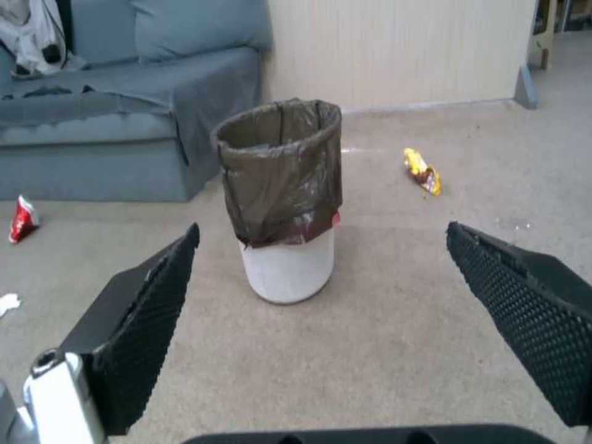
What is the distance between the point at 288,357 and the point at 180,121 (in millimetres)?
662

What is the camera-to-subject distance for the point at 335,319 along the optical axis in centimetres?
55.9

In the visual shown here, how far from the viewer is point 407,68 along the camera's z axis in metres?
1.469

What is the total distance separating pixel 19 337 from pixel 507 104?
177.8cm

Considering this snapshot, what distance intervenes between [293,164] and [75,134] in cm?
94.6

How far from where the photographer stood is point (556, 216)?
70.0cm

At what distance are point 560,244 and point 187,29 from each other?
4.909 ft

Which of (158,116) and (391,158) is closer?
(158,116)

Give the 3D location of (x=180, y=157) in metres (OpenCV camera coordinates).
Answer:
(-0.371, -0.165, 0.971)

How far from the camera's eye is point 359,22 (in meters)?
1.430

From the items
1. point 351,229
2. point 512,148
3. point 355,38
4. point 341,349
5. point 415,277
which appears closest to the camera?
point 341,349

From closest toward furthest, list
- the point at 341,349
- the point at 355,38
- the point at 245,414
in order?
the point at 245,414 < the point at 341,349 < the point at 355,38

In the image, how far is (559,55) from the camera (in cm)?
191.1

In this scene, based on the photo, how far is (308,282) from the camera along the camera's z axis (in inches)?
23.31

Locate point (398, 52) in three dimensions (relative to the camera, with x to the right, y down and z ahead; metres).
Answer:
(0.486, -0.624, 1.448)

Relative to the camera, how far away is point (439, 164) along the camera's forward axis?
1000 mm

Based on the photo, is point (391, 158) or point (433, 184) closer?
point (433, 184)

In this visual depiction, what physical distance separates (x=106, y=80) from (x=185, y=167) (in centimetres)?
45.4

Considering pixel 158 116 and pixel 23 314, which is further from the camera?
pixel 158 116

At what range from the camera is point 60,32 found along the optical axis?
156.3cm

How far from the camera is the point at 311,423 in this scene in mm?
420

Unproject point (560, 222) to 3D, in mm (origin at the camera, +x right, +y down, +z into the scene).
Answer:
(597, -7, 685)

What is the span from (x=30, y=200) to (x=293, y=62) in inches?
49.78
